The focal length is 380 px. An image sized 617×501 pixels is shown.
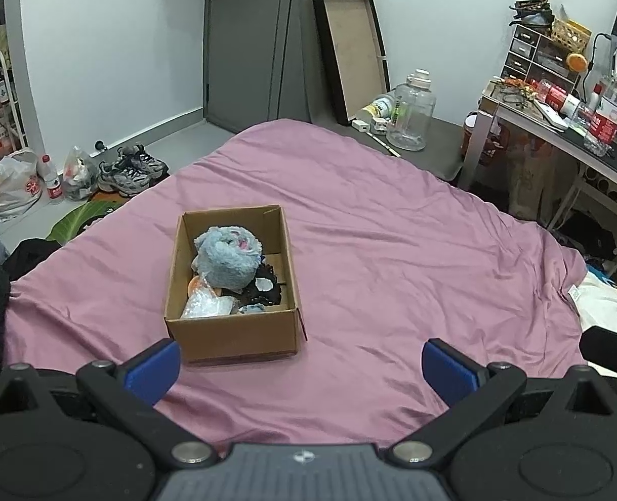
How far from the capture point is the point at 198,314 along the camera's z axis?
43.6cm

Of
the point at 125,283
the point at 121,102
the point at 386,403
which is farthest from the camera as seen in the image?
the point at 121,102

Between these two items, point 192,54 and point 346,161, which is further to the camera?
point 192,54

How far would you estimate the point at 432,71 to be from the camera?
1148 mm

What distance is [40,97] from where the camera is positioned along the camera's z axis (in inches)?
42.13

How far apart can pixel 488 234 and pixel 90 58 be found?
1.50m

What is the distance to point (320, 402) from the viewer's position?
0.42 meters

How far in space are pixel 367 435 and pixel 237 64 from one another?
1.68 m

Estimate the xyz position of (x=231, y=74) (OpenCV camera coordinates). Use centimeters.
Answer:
(-37.1, -85.4, 165.2)

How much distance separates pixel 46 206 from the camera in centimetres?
125.9

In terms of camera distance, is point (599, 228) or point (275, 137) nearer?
point (275, 137)

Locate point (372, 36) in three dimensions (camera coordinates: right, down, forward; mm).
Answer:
(224, -743, 1145)

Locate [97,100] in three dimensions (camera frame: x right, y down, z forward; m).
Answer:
(-0.880, -0.630, 1.308)

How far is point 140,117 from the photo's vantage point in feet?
5.12

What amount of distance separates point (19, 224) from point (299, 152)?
3.868ft

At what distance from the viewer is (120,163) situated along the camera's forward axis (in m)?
1.33

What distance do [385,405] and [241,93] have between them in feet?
5.36

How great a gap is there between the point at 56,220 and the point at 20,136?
49.9cm

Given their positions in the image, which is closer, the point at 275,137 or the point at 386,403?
the point at 386,403

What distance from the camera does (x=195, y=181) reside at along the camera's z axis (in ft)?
2.38

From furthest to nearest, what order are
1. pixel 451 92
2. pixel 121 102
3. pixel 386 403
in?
pixel 121 102 > pixel 451 92 > pixel 386 403

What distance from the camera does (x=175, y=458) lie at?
56mm

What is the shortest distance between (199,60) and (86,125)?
2.205ft
